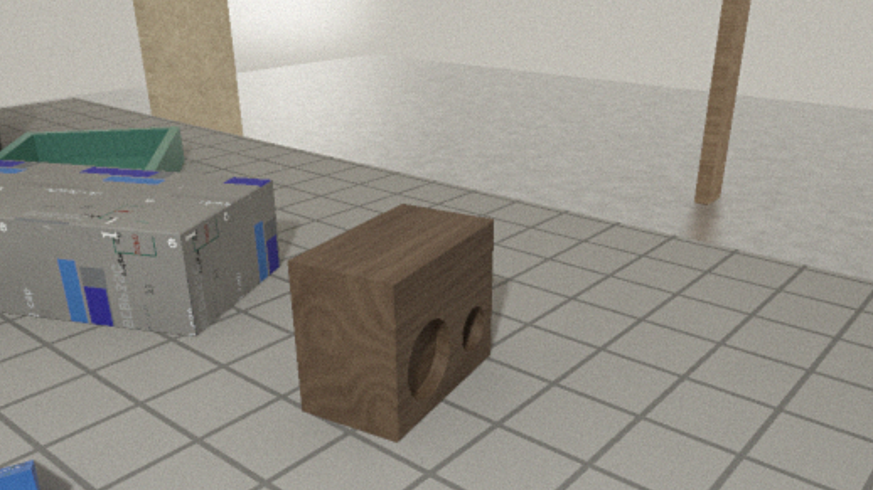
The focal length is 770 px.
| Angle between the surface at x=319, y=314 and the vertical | 0 deg |
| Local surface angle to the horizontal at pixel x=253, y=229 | 90 deg |
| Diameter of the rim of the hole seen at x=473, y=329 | 0.02 m |
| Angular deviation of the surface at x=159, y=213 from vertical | 90 deg |
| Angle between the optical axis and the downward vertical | 70 deg |
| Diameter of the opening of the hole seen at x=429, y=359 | 0.03 m |
